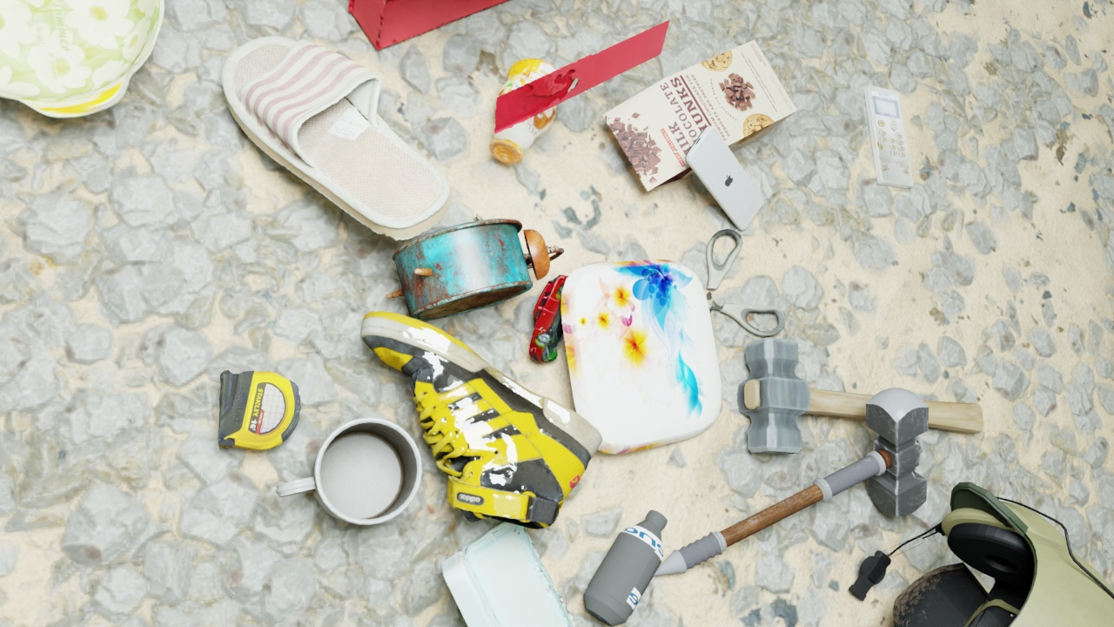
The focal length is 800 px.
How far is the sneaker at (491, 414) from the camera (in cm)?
68.9
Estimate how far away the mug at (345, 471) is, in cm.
65.8
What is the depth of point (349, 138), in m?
0.677
